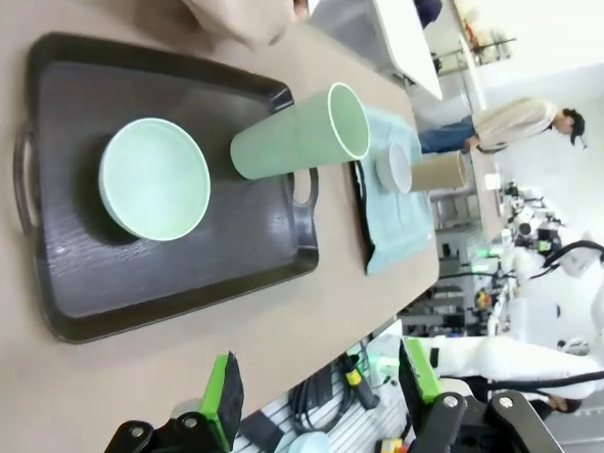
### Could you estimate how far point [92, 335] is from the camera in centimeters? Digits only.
29.8

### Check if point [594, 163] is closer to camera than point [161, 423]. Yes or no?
No.

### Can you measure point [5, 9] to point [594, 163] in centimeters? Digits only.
497.9

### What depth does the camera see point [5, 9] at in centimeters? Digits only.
23.2

